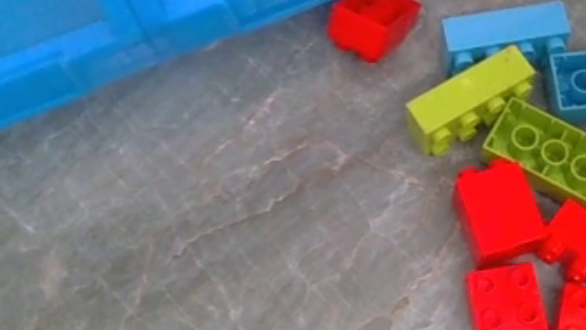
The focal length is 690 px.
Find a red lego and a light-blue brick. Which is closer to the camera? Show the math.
Red lego: at (506, 302), depth ≈ 31.2 cm
Light-blue brick: at (538, 27), depth ≈ 34.8 cm
Comparison: 31.2 < 34.8
Closer to the camera: red lego
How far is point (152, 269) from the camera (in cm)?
34.2
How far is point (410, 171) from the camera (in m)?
0.356
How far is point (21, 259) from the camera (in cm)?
34.7
